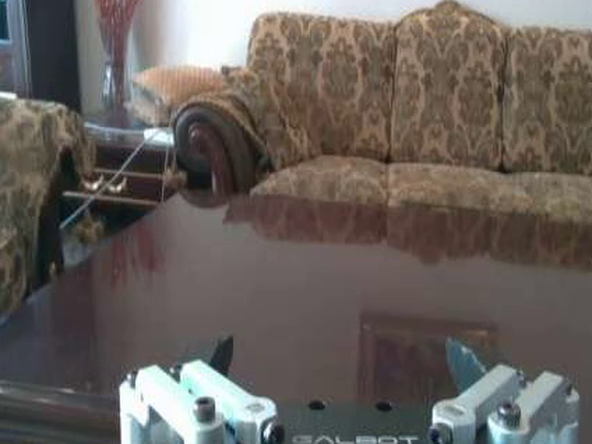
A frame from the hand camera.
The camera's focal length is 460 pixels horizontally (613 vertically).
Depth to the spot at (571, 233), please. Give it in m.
approx. 1.180 m
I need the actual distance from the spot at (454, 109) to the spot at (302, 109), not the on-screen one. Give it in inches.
approx. 29.7 in
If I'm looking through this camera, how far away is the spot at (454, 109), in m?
approx. 2.180 m
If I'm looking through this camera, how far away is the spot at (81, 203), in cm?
approx. 196.7 cm
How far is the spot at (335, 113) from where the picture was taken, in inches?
approx. 89.3 in
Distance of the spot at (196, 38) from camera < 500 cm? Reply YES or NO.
YES
